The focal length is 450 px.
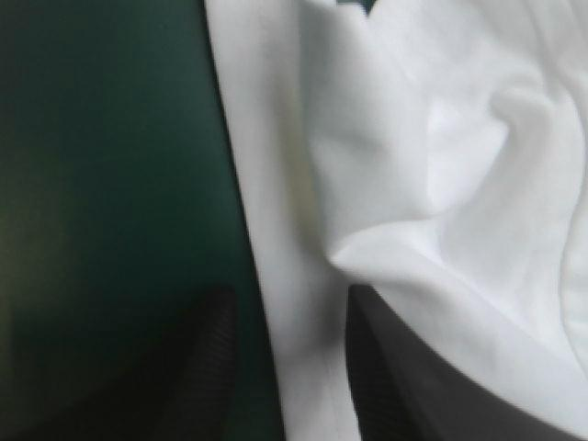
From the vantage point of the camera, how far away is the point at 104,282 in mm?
115

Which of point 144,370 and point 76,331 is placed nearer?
point 144,370

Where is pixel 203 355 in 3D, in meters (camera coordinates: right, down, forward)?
(-0.016, 0.029, 0.083)

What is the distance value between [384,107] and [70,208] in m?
0.083

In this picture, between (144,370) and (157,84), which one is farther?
(157,84)

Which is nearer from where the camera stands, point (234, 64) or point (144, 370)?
point (144, 370)

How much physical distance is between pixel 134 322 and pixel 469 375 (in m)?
0.096

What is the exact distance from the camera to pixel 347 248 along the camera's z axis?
12.4 centimetres

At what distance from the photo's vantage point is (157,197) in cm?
11.6

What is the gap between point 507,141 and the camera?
0.448ft

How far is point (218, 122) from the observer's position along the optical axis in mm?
119

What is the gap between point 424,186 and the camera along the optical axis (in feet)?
0.417

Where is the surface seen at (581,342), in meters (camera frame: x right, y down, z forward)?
(0.094, 0.047, 0.149)

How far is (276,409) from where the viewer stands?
12.7cm

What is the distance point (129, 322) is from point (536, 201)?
12.3cm

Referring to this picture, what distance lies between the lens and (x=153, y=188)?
11.6cm

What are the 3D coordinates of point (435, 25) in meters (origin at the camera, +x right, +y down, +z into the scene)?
(0.041, -0.049, 0.129)

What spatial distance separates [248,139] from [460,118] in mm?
62

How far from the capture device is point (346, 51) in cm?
11.7

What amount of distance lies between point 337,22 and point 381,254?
63 mm
